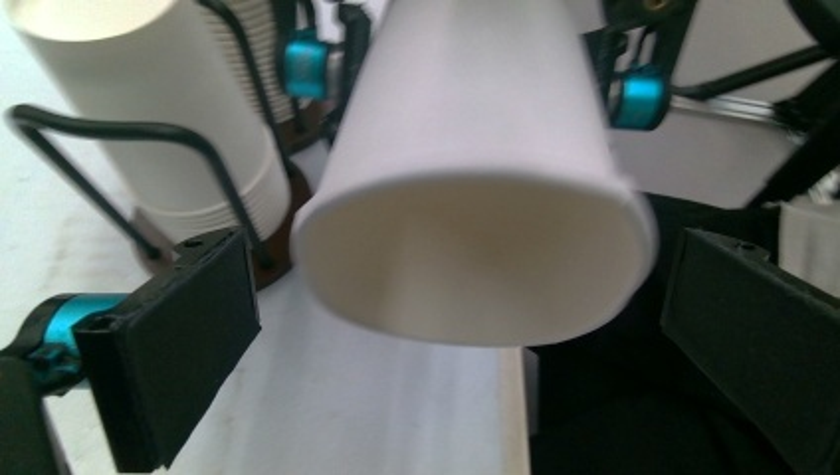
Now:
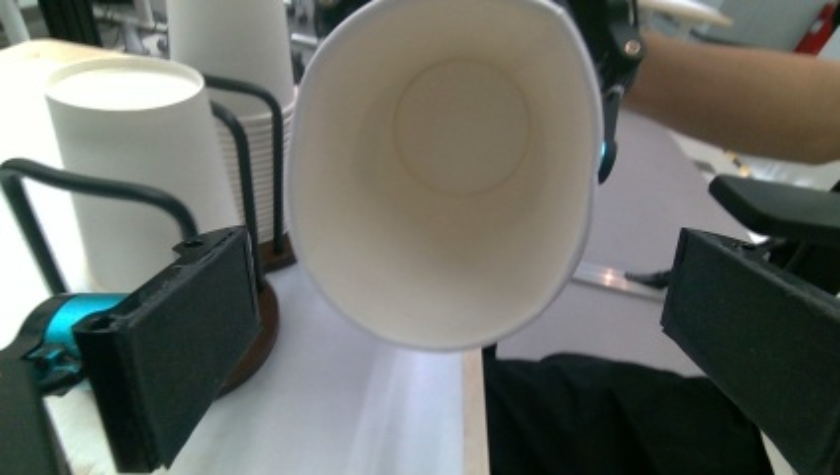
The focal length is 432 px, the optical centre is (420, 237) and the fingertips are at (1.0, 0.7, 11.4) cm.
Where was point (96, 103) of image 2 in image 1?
[73, 35]
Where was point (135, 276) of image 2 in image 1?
[179, 204]
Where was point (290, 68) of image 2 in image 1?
out of view
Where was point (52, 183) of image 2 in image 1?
[71, 131]
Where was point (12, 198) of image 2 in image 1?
[41, 145]
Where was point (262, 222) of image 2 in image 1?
[277, 103]
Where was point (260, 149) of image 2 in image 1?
[257, 26]
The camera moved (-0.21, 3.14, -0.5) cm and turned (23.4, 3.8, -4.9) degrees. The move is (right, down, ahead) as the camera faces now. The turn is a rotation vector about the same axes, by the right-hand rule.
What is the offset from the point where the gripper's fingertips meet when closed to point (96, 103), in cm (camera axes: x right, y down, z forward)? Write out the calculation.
Match in image 1: (73, 35)
Lens distortion: small
With the camera's turn undone = (73, 35) rotated by (-23.4, -3.8, 4.9) degrees = (76, 192)
Disparity in y = 192 - 103 = 89 px
Pixels from centre = 192 - 237 = -45 px
Depth = (focal length * move down - pixels from centre * move ahead) / disparity = (432 * 3.14 - (-45) * (-0.5)) / 89 = (1356.48 - 22.5) / 89 = 1333.98 / 89 = 15.0 cm
Right of the camera: about -11.4 cm
Down from the camera: about -4.7 cm
Offset = (right, down, depth) - fingertips = (-11.4, -4.7, 15.0) - (1.0, 0.7, 11.4) = (-12.4, -5.4, 3.6) cm
Would the fingertips close on that exact spot? no
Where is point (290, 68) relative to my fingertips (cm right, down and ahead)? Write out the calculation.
Match in image 1: out of view, so can't triangulate
Depth: about 26.4 cm
Right of the camera = (x - centre x) * depth / focal length = (290 - 420) * 26.4 / 432 = -7.9 cm
Down from the camera = (y - centre y) * depth / focal length = (68 - 237) * 26.4 / 432 = -10.3 cm
Offset = (right, down, depth) - fingertips = (-7.9, -10.3, 26.4) - (1.0, 0.7, 11.4) = (-8.9, -11.0, 15.0) cm
Would the fingertips close on that exact spot? no
